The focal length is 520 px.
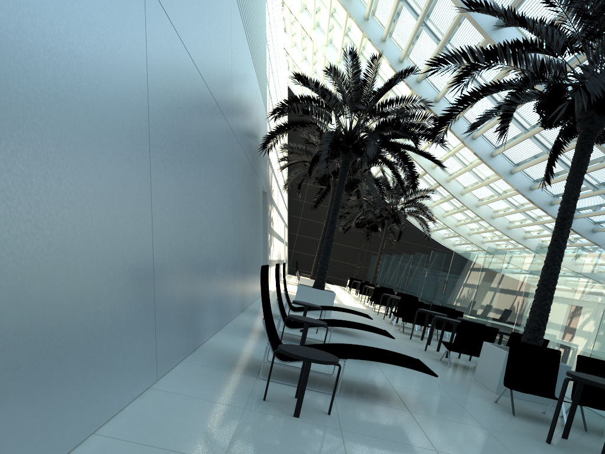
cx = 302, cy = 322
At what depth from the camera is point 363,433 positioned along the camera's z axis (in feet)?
14.2

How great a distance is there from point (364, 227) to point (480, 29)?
2190cm

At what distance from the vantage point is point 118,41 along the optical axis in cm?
352

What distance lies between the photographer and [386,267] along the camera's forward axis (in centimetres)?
3000

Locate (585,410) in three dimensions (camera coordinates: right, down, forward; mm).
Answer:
(4212, 1305, 7675)

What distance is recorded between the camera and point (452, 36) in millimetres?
15433

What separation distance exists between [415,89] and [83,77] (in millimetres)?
18090

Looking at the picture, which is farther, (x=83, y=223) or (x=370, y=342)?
(x=370, y=342)

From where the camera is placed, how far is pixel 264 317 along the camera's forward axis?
5.27 m

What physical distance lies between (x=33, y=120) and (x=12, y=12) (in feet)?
1.44

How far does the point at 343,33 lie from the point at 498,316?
49.1ft

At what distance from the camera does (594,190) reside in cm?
1628

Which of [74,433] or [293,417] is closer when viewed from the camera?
[74,433]

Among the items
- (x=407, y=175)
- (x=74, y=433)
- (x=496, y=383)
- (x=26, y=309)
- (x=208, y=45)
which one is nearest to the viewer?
(x=26, y=309)

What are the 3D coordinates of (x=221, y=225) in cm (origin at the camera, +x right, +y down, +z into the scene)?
(-124, -149, 790)

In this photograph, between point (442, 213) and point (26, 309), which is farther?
point (442, 213)

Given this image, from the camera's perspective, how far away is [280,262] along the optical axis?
27043 millimetres

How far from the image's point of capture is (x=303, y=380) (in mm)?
4305

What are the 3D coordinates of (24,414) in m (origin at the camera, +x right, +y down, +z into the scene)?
(-1.27, 0.42, 2.35)

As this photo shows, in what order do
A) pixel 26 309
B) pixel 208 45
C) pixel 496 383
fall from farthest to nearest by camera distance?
pixel 496 383 > pixel 208 45 > pixel 26 309

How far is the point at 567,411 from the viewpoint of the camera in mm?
6915

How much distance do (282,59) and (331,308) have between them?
22770mm

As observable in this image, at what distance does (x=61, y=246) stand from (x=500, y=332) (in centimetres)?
945
